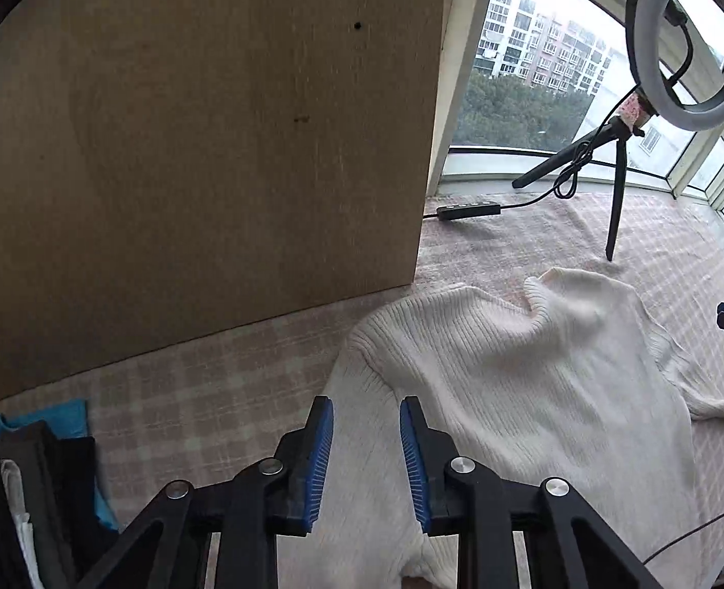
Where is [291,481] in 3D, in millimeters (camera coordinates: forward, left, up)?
(71, 19, -48)

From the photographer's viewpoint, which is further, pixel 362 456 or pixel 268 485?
pixel 362 456

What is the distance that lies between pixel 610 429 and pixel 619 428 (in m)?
0.02

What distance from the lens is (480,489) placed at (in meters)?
0.06

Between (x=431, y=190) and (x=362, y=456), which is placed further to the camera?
(x=431, y=190)

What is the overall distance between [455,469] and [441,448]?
0.01 m

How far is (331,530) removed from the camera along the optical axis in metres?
0.17

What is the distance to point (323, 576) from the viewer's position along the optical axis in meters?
0.15

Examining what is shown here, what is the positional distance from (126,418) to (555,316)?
15.85 inches

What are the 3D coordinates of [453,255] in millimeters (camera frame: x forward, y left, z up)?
(313, -93, 41)

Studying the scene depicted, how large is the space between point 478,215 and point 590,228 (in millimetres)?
216

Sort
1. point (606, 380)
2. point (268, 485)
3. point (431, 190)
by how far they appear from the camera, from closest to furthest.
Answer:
point (268, 485) → point (606, 380) → point (431, 190)

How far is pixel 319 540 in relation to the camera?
169 mm

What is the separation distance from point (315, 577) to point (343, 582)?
0.02m

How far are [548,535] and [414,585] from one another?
183 millimetres

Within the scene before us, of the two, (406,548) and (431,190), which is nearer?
(406,548)

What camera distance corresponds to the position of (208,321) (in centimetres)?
24.0

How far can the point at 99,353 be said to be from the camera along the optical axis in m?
0.21

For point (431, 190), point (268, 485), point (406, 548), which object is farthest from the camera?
point (431, 190)

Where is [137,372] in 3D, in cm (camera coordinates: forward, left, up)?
(22.2, 20.0, -6.4)

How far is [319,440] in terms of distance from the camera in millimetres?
90

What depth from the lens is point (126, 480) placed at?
0.17 metres

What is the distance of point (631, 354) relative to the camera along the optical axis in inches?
10.40
